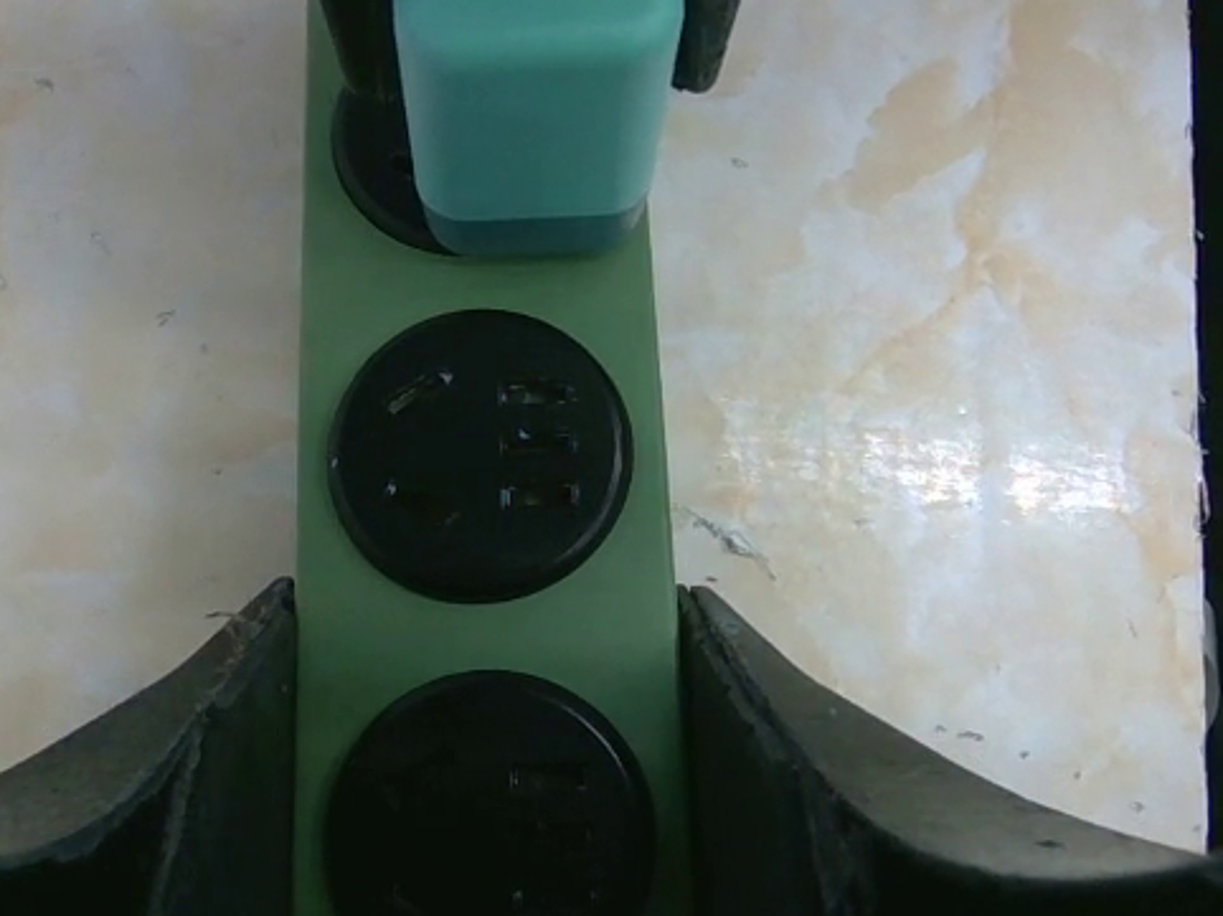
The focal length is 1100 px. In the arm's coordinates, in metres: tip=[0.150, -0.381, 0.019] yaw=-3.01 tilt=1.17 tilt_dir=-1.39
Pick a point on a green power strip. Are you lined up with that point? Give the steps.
Green power strip: at (584, 635)
Spot straight below the gripper: (495, 614)
Gap right in the image ≈ 0.012 m
Gap up in the image ≈ -0.007 m
Image right, in the arm's axes = (cos(yaw), sin(yaw)) = (cos(-3.01), sin(-3.01)) = (-0.991, -0.131)
Image up, in the arm's axes = (-sin(yaw), cos(yaw)) = (0.131, -0.991)
Move = gap right * image right + gap up * image up = 0.012 * (-0.991, -0.131) + (-0.007) * (0.131, -0.991) = (-0.013, 0.005) m
Goal = tip + move = (0.150, -0.381) + (-0.013, 0.005) = (0.137, -0.376) m
Length of the move = sqrt((-0.013)^2 + 0.005^2) = 0.014 m
Lined up (within 0.02 m)? 0.014 < 0.02, so yes
